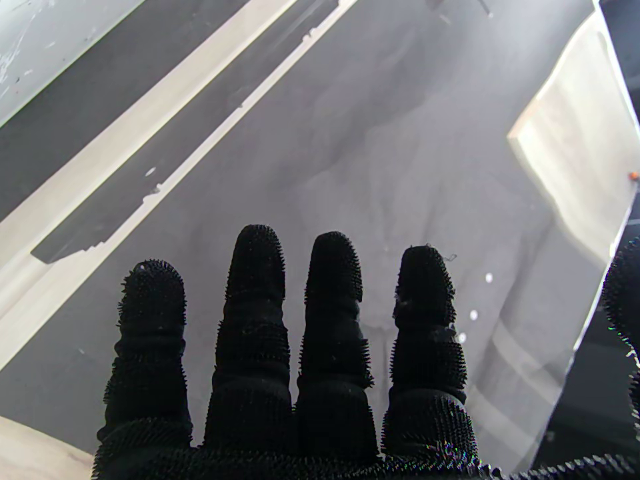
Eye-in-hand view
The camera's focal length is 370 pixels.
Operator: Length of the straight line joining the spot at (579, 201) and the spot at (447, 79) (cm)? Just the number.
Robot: 55.1
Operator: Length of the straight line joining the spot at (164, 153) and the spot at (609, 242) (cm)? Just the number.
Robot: 120.9
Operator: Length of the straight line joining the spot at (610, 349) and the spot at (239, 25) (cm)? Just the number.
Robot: 185.5
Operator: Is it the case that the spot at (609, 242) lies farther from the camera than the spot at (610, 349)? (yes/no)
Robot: no
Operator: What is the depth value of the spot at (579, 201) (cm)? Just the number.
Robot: 96.5
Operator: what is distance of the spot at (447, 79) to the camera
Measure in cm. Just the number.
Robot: 71.4
